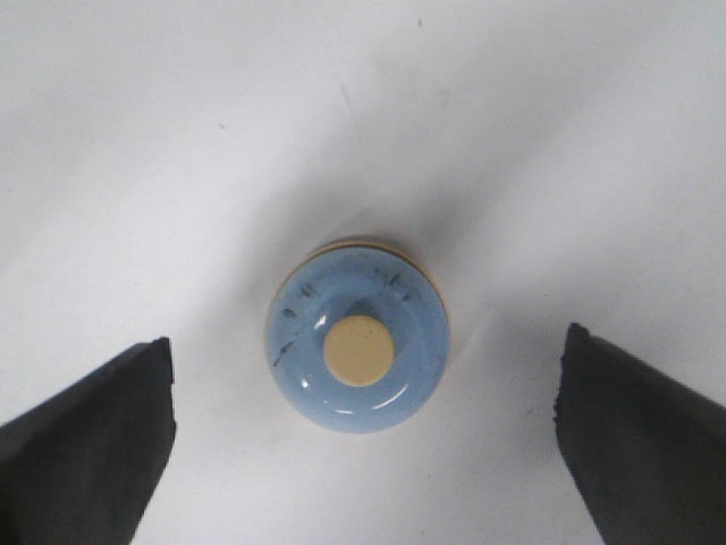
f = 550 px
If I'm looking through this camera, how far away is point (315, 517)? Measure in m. 0.197m
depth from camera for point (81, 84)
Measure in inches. 7.8in
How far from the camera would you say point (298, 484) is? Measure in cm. 19.7cm
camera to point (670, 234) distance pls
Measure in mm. 198mm
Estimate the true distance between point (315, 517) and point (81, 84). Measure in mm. 174mm
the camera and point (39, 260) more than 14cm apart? yes
